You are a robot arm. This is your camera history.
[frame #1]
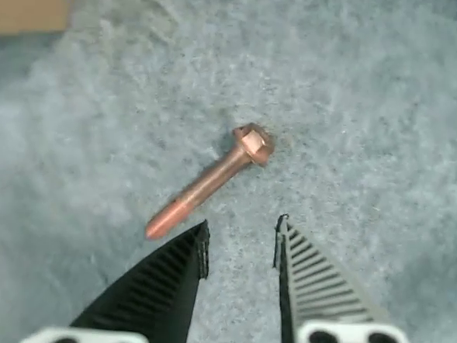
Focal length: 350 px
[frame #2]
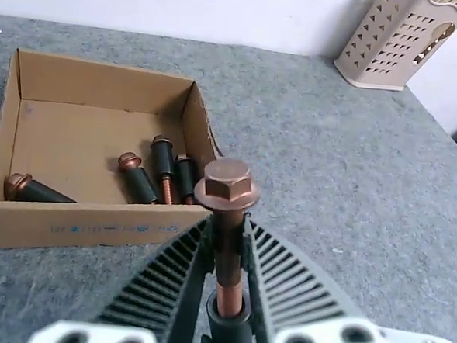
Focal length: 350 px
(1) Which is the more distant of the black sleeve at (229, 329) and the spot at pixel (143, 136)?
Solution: the spot at pixel (143, 136)
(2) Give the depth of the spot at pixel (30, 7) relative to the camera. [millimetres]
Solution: 384 millimeters
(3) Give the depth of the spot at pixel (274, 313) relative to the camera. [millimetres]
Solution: 83 millimeters
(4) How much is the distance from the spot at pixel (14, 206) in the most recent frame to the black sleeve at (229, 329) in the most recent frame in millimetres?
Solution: 141 millimeters
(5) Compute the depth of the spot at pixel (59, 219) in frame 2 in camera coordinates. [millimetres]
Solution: 212 millimeters
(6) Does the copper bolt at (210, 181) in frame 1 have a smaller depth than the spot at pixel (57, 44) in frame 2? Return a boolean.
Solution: true
